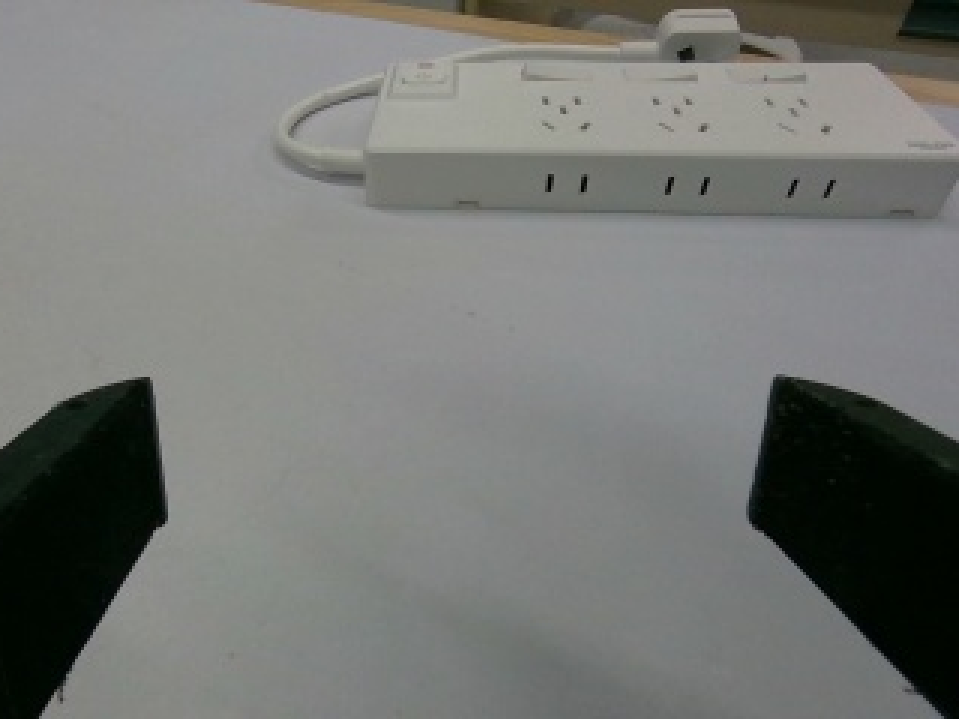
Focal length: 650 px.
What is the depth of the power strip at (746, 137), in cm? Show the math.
Actual span ~ 21.1 cm
Opposite edges: (370, 134), (954, 140)
Apparent span = sqrt((954 - 370)**2 + (140 - 134)**2) = 584 px
Depth = focal length * actual span / apparent span = 650 * 21.1 / 584 = 23.5 cm
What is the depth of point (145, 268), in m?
0.234
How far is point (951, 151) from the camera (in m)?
0.226
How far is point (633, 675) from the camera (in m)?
0.129
